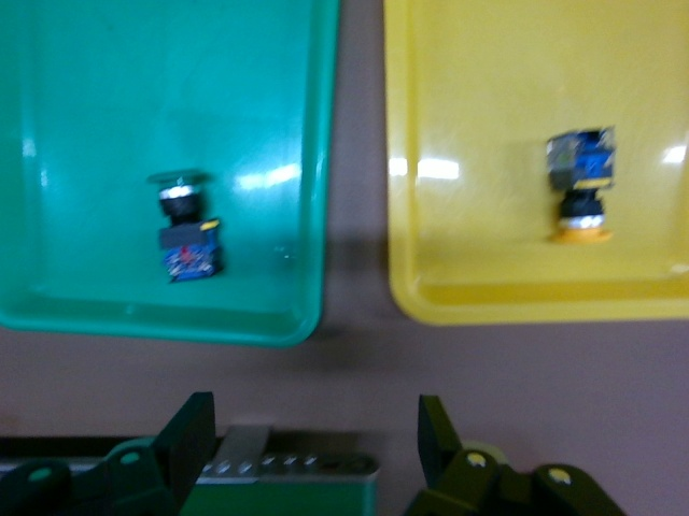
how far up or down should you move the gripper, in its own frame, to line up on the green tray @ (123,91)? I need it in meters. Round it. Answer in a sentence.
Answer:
The gripper's vertical error to the green tray @ (123,91), expressed in its own frame, is 0.17 meters up.
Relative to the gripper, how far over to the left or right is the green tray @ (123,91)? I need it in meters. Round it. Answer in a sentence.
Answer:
The horizontal offset in the image from the tool tip to the green tray @ (123,91) is 0.15 meters to the left.
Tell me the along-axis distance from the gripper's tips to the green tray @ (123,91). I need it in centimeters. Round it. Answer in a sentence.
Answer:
The approach depth from the fingertips to the green tray @ (123,91) is about 17 centimeters.
